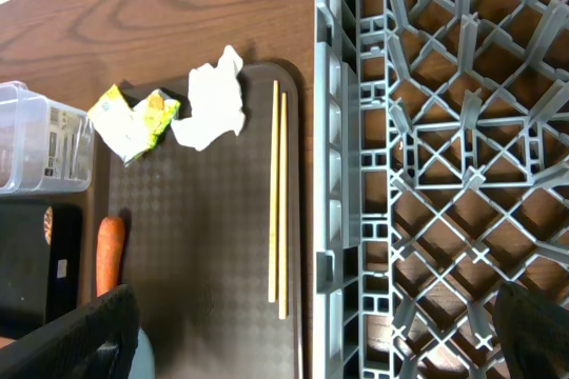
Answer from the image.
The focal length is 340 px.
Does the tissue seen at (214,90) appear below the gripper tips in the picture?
No.
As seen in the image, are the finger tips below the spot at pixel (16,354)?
No.
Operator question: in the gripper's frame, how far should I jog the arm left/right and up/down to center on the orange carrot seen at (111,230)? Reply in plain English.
Go 26.1cm left and 15.1cm down.
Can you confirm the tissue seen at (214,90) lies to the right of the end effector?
no
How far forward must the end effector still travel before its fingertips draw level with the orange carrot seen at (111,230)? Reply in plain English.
28.7cm in the pointing direction.
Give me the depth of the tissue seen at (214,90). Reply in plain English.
Roughly 38.2cm.
